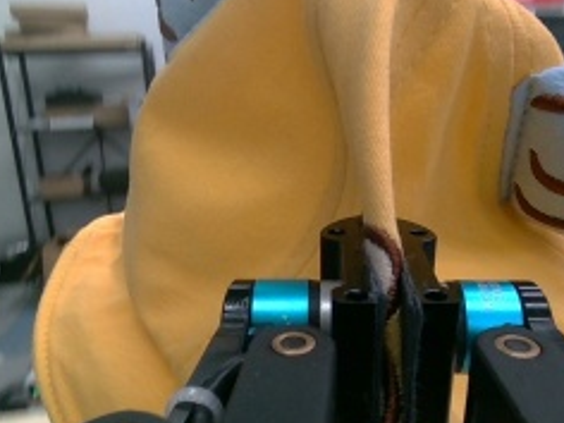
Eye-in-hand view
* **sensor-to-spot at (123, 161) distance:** 3.15 meters.
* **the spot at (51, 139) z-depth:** 3.09 meters.
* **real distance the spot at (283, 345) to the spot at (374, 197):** 0.05 meters.
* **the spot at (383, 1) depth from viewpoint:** 0.12 meters.
